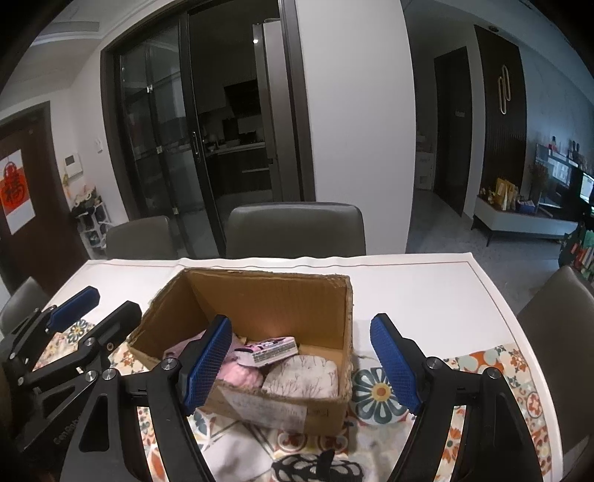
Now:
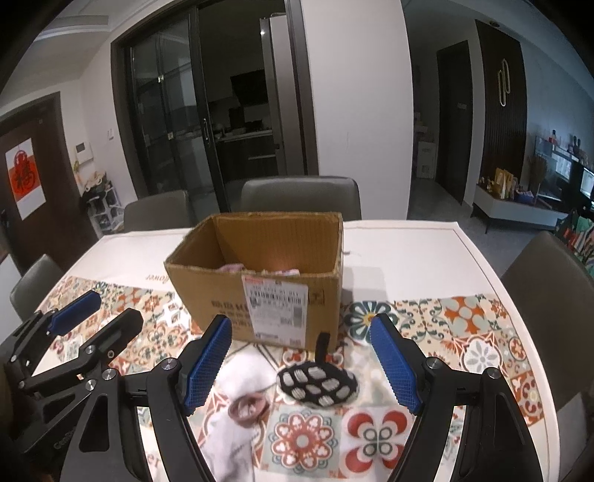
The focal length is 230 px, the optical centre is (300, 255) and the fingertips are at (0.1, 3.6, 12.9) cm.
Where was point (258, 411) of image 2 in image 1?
out of view
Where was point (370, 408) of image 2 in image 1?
out of view
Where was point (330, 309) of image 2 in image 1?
[334, 418]
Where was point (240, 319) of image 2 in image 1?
[225, 400]
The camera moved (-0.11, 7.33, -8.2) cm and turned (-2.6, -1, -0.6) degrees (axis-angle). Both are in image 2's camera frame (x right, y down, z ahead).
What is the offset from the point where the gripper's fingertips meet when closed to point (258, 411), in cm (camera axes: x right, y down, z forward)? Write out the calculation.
Match in image 1: out of view, so can't triangulate
Depth by eye ~ 23.0 cm
Right of the camera ~ -5.1 cm
Down from the camera ~ 19.2 cm
Offset = (right, down, depth) - fingertips = (-5.1, 19.2, 23.0) - (0.1, 3.6, 12.9) = (-5.2, 15.6, 10.1) cm
Is that point where the fingertips would close? no
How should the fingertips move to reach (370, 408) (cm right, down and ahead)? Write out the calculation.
Match in image 1: out of view, so can't triangulate
Depth by eye ~ 23.2 cm
Right of the camera ~ 8.8 cm
Down from the camera ~ 19.4 cm
Offset = (right, down, depth) - fingertips = (8.8, 19.4, 23.2) - (0.1, 3.6, 12.9) = (8.7, 15.8, 10.3) cm
Is that point where the fingertips would close? no
